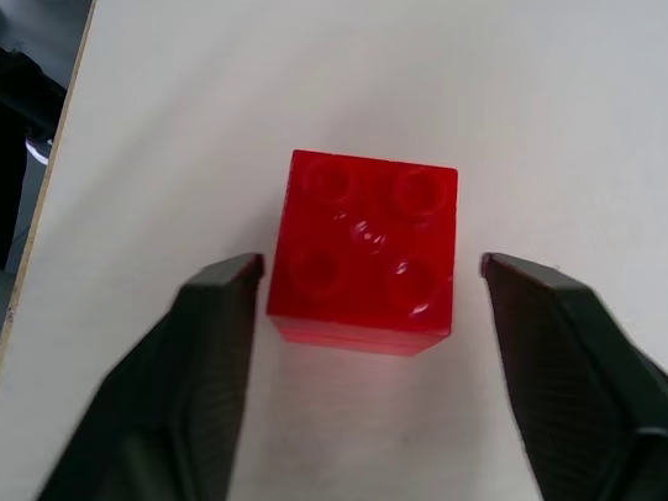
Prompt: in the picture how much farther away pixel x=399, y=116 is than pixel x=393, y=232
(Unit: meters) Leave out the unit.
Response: 0.048

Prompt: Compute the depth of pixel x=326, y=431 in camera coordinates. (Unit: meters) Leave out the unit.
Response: 0.106

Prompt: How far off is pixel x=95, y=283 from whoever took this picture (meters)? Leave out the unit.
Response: 0.117

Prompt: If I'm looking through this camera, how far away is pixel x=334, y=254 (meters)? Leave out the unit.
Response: 0.088

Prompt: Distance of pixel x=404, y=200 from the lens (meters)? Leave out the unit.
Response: 0.090

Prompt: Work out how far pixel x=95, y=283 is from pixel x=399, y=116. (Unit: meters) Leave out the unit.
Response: 0.091

